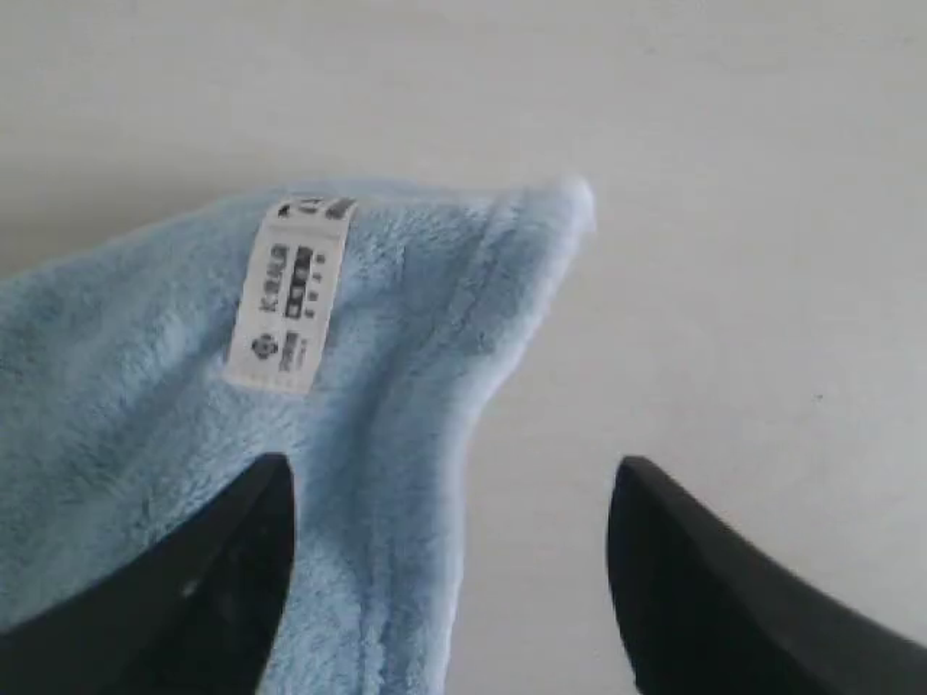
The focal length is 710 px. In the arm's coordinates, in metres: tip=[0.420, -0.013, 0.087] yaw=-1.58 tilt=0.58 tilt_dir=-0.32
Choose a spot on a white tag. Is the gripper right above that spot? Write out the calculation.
White tag: at (290, 298)
Spot straight below the gripper: (389, 485)
Offset right in the picture ~ -0.031 m
Offset up in the picture ~ 0.051 m
Picture right, in the arm's axes = (cos(yaw), sin(yaw)) = (cos(-1.58), sin(-1.58)) = (-0.009, -1.000)
Picture up, in the arm's axes = (-sin(yaw), cos(yaw)) = (1.000, -0.009)
Move = offset right * picture right + offset up * picture up = -0.031 * (-0.009, -1.000) + 0.051 * (1.000, -0.009) = (0.051, 0.031) m
Target = tip + move = (0.420, -0.013) + (0.051, 0.031) = (0.471, 0.018) m
Length of the move = sqrt(0.051**2 + 0.031**2) = 0.060 m
Lined up (within 0.02 m)? 0.060 >= 0.02, so no
